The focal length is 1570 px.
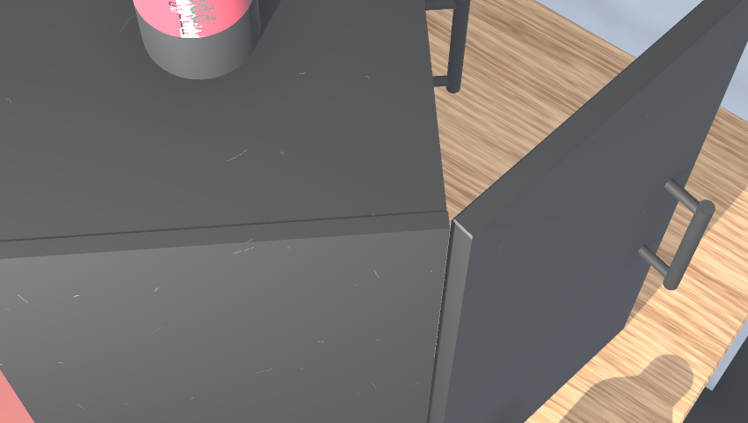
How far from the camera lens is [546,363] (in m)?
1.140

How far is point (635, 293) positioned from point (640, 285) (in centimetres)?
1.1

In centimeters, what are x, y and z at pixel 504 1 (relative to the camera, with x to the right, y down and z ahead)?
(12.0, -19.2, 143.0)

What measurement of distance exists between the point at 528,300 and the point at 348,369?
0.381 ft

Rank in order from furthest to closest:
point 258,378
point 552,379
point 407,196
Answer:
point 552,379 → point 258,378 → point 407,196

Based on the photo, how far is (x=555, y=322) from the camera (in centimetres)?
105.3

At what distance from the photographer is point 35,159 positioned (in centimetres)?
76.0

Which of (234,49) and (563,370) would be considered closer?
(234,49)

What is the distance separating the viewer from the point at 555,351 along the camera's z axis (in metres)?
1.130

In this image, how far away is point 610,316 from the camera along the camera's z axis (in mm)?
1203

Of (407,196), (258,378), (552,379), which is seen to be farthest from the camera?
(552,379)

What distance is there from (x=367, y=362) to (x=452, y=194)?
453 mm

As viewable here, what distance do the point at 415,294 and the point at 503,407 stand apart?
1.117 feet

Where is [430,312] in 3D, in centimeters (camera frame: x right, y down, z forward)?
(3.0, 5.5, 84.6)

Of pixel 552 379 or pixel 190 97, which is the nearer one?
pixel 190 97

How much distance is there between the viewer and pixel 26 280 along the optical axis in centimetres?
76.3

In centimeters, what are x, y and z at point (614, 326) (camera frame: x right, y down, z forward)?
(19.2, 9.2, 124.9)

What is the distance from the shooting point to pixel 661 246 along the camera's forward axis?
132.9 cm

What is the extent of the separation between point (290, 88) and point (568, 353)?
0.476 metres

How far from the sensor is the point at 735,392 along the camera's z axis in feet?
6.502

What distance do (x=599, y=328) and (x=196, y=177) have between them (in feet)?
1.724

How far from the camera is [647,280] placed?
131.6 centimetres
